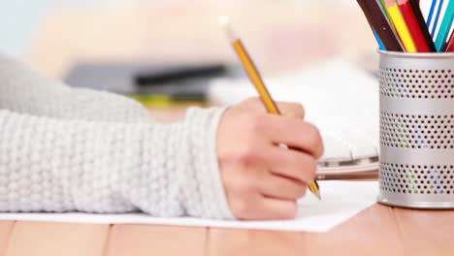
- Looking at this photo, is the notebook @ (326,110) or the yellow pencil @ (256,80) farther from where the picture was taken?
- The notebook
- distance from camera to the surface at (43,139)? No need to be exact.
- 1.2 m
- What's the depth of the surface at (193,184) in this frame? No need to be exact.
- 1.2 m
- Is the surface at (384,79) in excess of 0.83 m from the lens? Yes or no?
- Yes
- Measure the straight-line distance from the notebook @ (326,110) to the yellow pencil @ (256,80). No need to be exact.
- 0.4 m
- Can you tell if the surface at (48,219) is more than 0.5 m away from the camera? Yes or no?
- Yes
